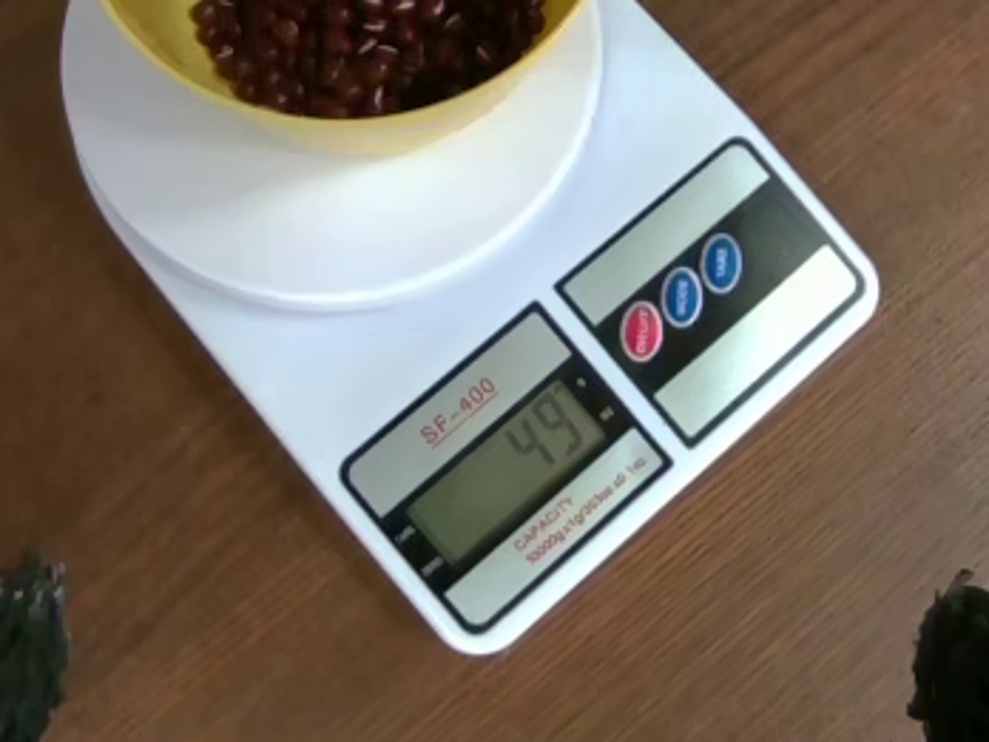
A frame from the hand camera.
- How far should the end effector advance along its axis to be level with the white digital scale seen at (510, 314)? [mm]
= 146
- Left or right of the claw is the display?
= right
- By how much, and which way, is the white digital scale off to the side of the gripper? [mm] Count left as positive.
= -1
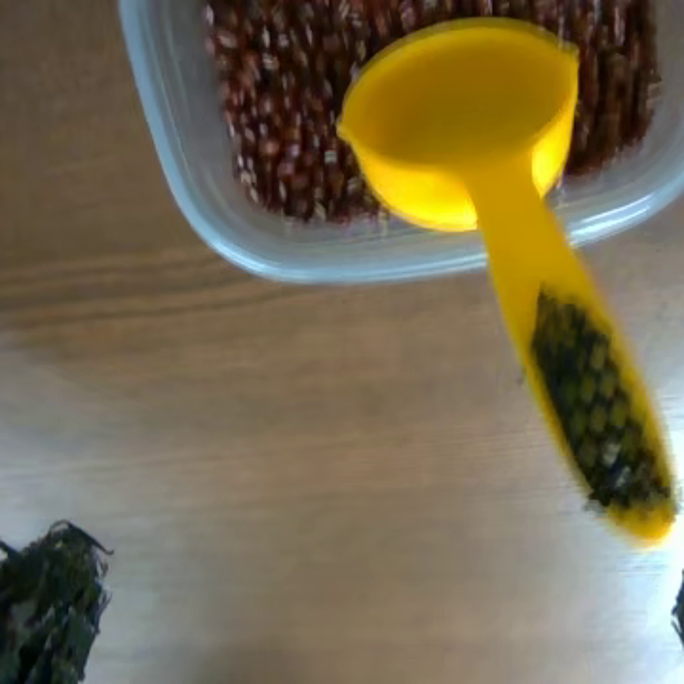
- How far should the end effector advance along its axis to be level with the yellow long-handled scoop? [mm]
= 112
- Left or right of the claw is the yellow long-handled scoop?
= right
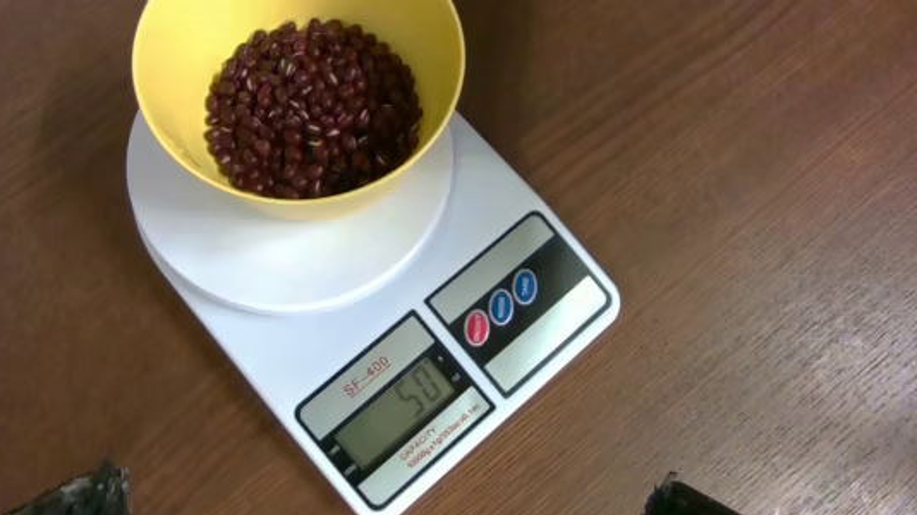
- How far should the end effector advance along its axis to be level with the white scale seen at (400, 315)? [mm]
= 146
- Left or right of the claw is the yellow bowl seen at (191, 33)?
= left
